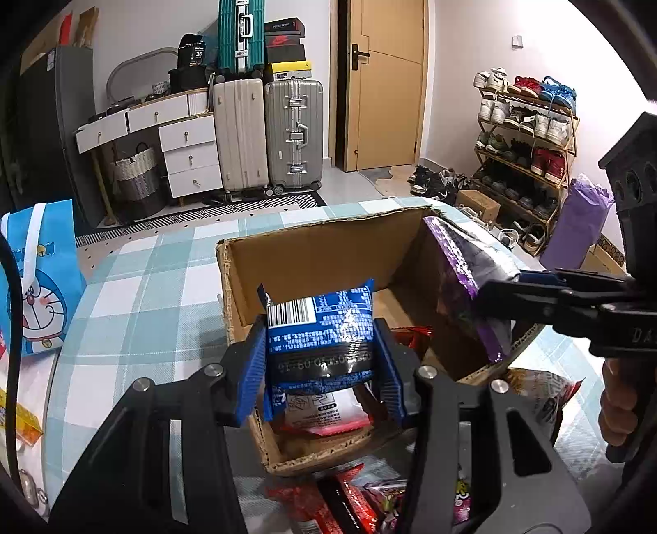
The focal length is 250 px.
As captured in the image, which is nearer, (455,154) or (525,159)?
(525,159)

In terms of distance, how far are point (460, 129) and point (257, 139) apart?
2.202m

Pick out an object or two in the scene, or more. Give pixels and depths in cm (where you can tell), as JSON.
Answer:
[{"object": "blue snack packet", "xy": [318, 329], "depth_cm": 9.0}, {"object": "open cardboard box", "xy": [312, 247], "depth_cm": 26.7}, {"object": "shoe rack", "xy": [526, 156], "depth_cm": 138.0}, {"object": "blue cartoon gift bag", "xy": [37, 279]}]

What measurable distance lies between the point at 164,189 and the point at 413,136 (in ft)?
9.710

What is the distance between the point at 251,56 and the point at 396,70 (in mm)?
1727

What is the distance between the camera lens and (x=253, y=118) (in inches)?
68.30

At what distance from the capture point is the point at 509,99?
4.315ft

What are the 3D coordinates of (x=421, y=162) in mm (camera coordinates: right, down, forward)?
(1365, -1298, 3053)

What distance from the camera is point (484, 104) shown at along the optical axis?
1.488 meters

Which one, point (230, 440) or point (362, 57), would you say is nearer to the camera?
point (230, 440)

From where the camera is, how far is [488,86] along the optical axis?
4.486 ft

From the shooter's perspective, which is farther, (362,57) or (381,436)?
(362,57)

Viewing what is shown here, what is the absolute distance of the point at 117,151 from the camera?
5.265 ft

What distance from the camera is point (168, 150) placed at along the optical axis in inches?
64.80

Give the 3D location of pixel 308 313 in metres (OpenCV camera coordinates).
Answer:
(-0.005, 0.021, 0.095)

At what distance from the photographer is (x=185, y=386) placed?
0.059 meters

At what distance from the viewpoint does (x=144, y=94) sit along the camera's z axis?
157.2 centimetres

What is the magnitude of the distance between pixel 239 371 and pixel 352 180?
8.449 feet
